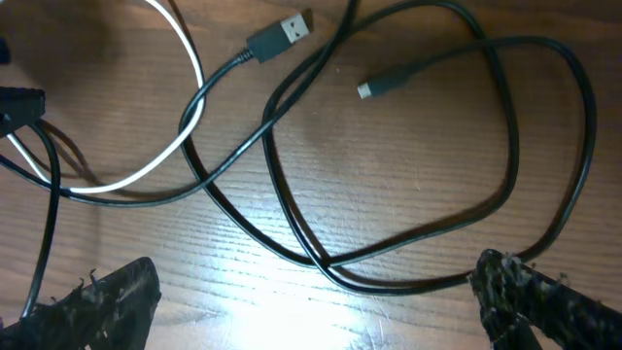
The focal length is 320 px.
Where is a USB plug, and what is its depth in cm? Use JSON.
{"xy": [275, 39], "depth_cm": 17.5}
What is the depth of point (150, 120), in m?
0.198
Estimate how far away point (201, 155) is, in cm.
19.7
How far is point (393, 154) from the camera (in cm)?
18.2
